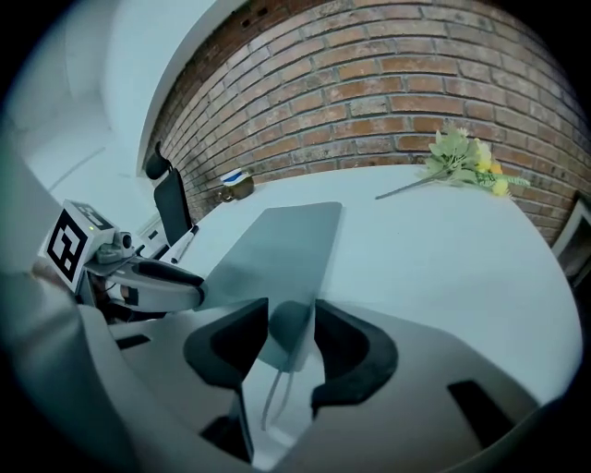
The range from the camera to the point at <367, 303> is 10.4 centimetres.
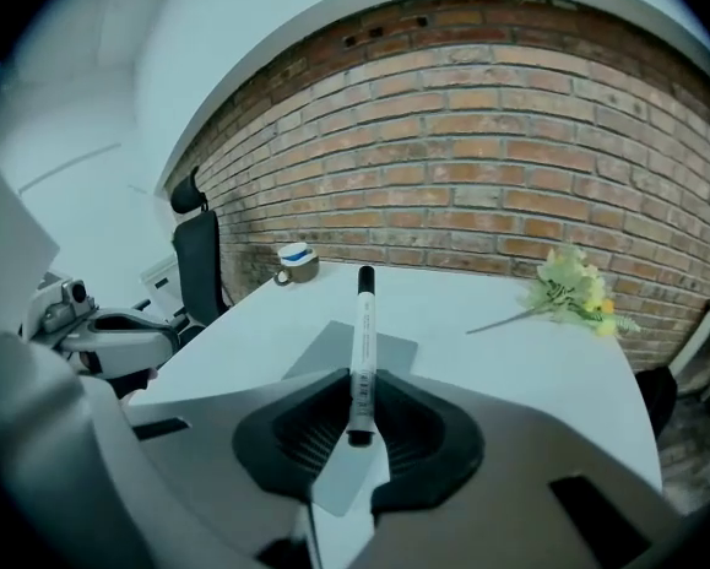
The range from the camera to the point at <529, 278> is 39.6 centimetres.
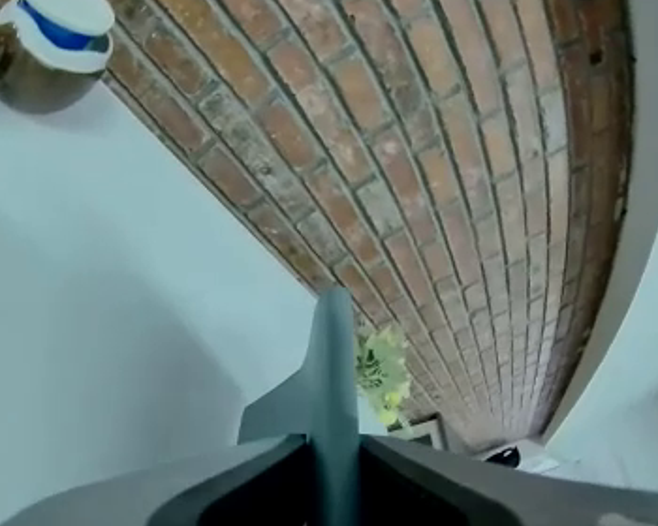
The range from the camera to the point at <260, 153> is 42.5 centimetres.
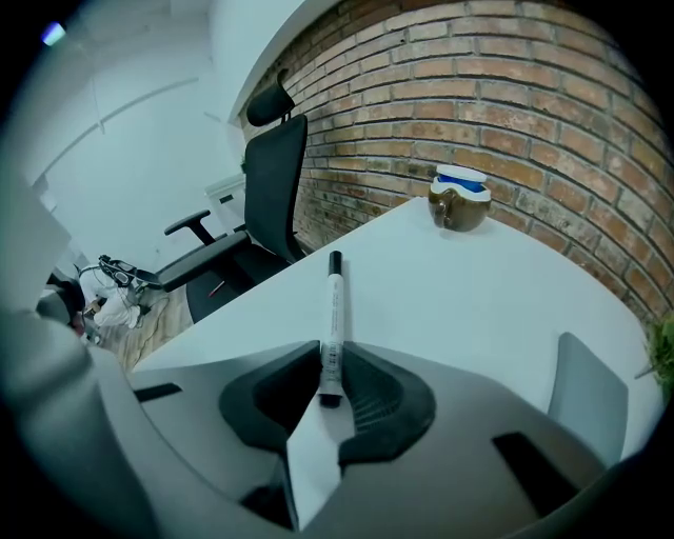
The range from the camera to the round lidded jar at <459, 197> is 17.2 centimetres.
